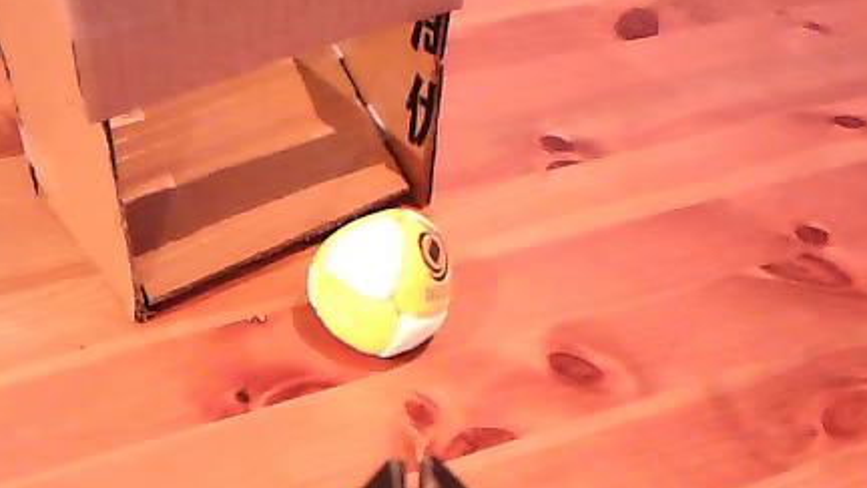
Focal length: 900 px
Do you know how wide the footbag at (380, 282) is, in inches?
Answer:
2.2in
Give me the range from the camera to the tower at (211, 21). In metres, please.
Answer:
0.304m
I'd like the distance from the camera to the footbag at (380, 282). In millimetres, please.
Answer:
340mm
